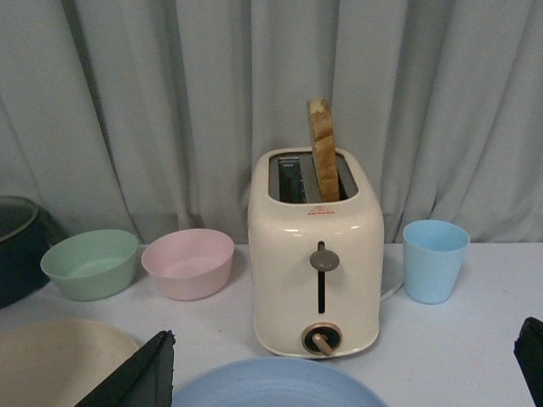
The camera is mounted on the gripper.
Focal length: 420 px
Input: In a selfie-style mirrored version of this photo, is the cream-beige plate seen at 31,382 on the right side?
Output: yes
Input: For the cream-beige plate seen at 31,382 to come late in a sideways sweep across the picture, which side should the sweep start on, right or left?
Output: right
